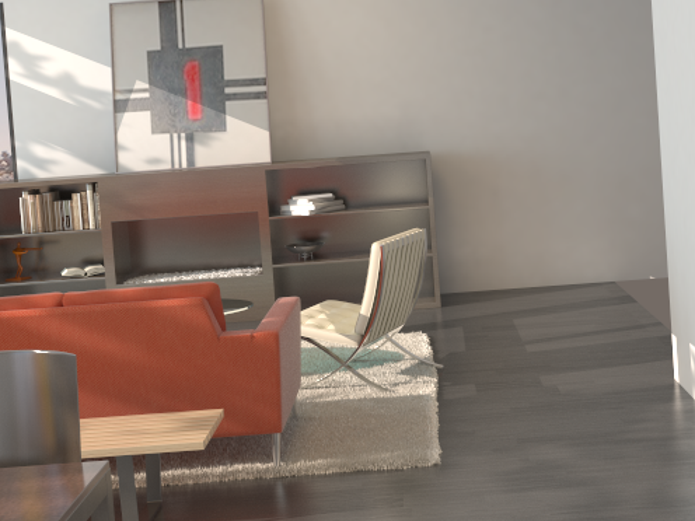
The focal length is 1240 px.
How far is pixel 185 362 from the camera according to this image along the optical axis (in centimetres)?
529

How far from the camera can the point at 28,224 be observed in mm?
9514

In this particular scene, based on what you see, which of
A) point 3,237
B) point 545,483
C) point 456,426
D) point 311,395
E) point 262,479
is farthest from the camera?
point 3,237

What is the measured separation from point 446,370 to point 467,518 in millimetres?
2563

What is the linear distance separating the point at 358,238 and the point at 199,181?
4.47 feet

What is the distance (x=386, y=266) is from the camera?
663 cm

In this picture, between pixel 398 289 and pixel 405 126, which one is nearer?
pixel 398 289

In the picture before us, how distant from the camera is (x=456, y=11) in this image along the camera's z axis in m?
9.76

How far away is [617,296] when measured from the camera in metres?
9.25

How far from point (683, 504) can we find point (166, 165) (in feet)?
19.5

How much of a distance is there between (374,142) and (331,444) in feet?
15.0

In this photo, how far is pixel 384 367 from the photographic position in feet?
23.8

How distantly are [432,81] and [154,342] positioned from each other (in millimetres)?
5117

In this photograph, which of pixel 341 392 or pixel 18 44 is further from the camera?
pixel 18 44

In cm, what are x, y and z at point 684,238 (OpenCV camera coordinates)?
(164, -10, 598)

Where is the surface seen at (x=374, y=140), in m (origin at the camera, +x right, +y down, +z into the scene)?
(0.22, -0.96, 9.93)

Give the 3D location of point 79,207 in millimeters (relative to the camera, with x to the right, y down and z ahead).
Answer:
(-2004, -401, 9470)

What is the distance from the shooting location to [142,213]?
941 cm

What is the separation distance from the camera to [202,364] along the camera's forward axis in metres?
5.29

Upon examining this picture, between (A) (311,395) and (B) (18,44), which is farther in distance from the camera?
(B) (18,44)

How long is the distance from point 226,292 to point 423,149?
1.94 meters

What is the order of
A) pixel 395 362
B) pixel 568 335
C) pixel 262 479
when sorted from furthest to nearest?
pixel 568 335, pixel 395 362, pixel 262 479

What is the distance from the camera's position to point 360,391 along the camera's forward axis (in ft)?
21.9
